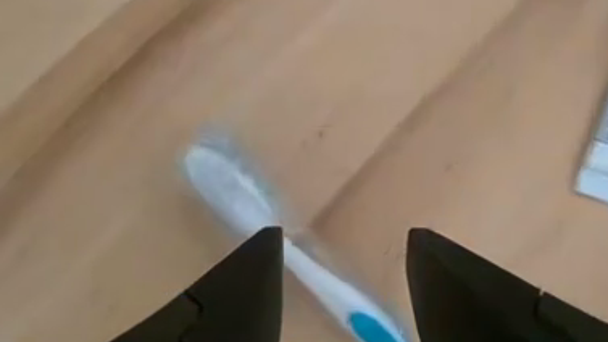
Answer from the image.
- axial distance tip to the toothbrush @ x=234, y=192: 0.046 meters
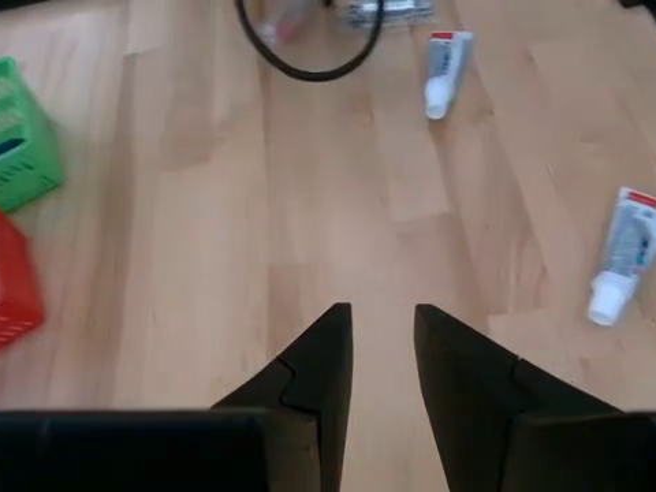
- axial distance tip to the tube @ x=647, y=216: 0.180 meters
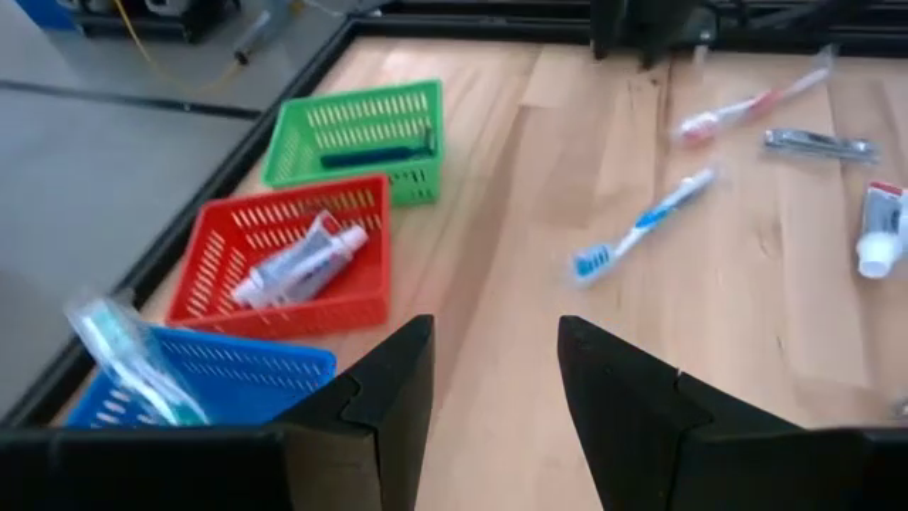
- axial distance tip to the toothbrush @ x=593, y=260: 0.214 meters
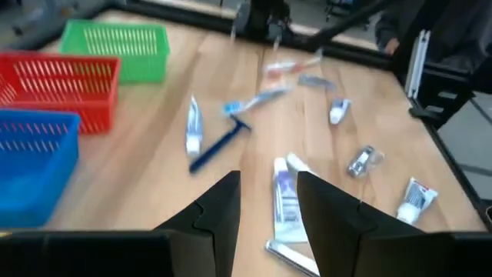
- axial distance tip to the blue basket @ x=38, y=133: 0.157 meters
